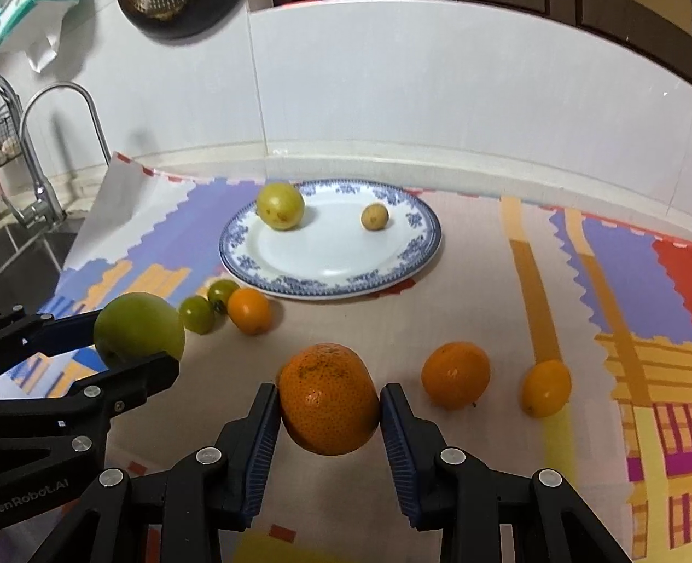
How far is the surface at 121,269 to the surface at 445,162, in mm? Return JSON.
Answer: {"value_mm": 400}
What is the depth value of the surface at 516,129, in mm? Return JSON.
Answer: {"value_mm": 333}
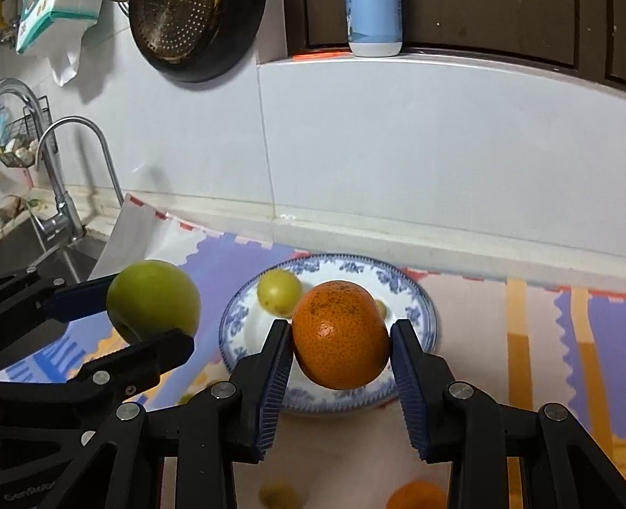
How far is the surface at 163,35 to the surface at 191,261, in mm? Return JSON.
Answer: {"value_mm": 311}
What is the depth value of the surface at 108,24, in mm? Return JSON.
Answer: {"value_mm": 370}
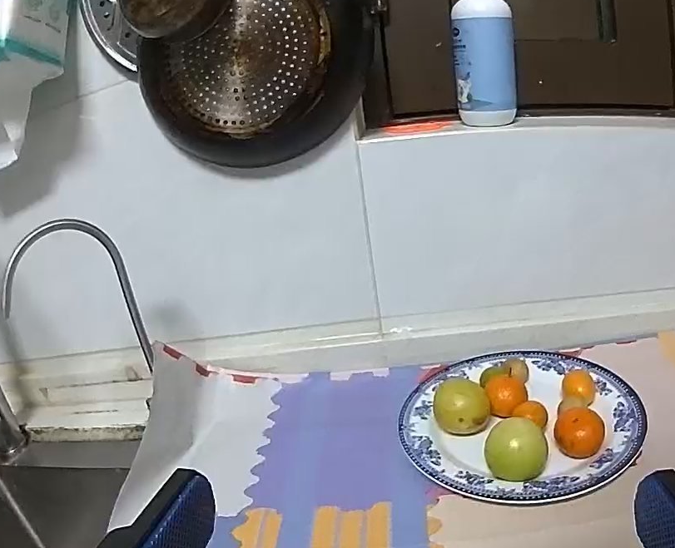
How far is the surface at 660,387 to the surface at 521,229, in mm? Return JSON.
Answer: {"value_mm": 214}
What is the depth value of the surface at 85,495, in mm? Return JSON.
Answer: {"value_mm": 457}
